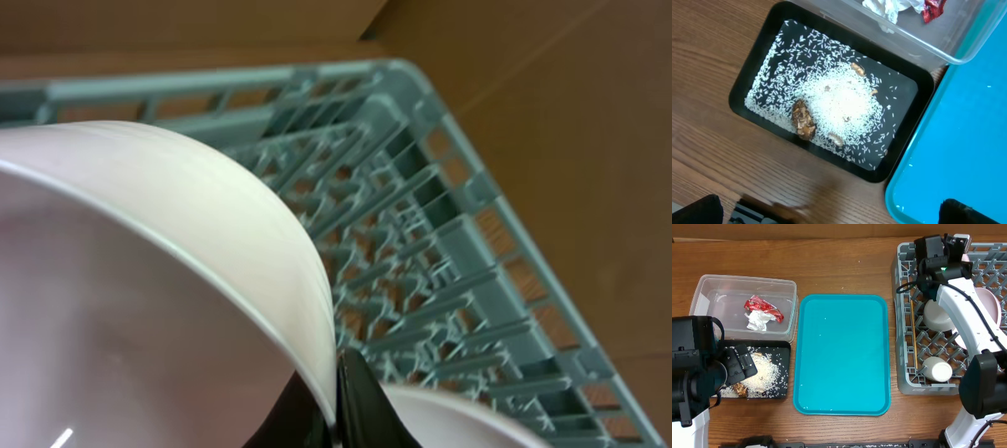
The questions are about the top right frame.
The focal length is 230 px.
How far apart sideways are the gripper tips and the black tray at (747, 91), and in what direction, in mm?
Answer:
It comes to 141mm left.
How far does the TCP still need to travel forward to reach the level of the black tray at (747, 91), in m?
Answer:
Approx. 0.29m.
